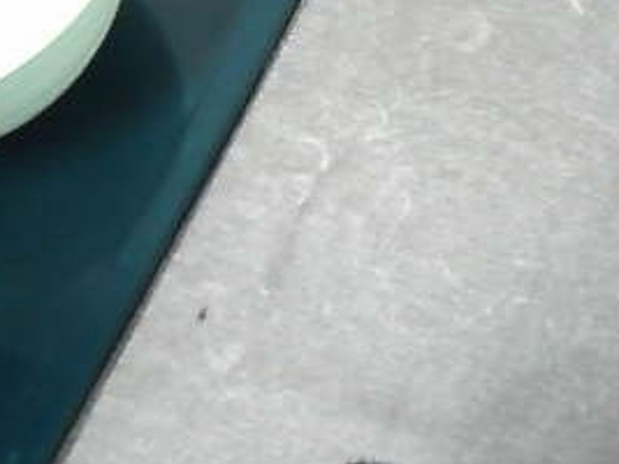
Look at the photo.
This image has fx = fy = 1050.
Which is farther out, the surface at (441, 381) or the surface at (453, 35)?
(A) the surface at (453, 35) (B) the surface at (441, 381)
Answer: (A)
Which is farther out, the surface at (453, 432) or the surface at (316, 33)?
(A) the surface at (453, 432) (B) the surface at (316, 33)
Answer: (B)
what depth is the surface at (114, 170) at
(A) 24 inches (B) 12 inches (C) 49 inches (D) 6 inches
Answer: (B)
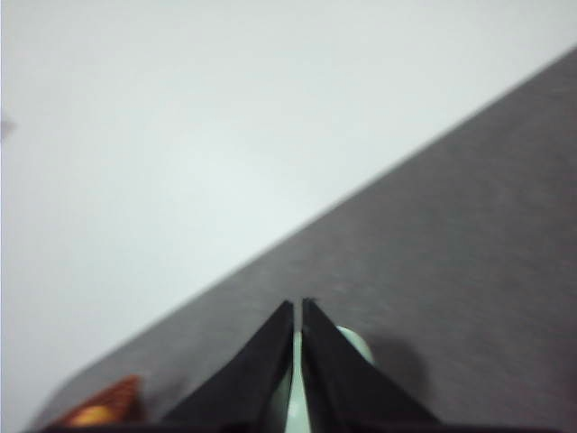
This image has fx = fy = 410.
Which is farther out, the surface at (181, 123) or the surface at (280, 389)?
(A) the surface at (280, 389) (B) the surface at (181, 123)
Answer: (B)
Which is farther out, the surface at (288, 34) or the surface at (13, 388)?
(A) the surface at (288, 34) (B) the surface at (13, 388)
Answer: (B)
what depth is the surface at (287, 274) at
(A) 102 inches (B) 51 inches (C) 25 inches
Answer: (C)
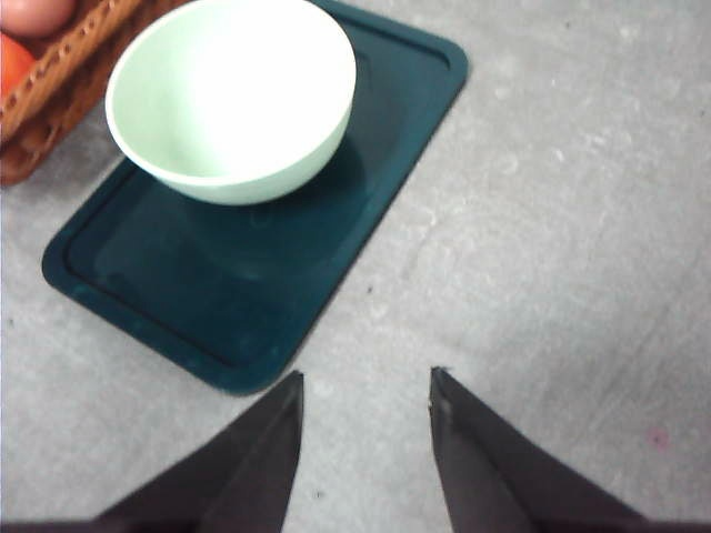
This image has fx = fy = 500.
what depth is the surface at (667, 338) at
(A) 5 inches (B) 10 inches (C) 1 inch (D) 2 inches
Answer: (B)
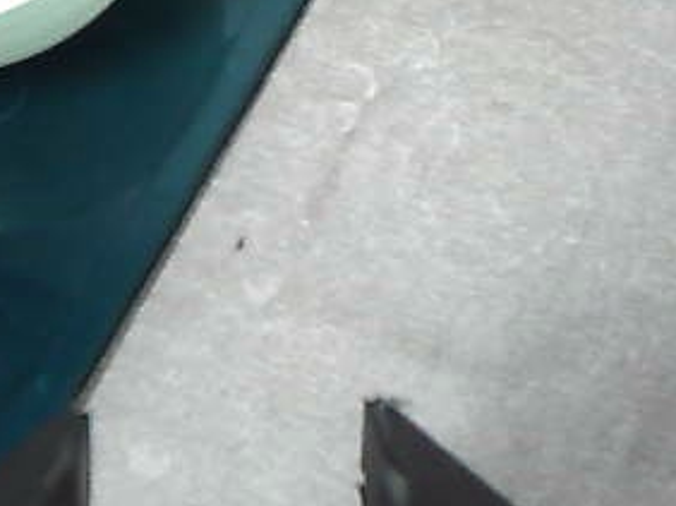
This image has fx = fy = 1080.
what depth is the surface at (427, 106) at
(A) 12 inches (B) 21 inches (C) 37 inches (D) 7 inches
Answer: (A)
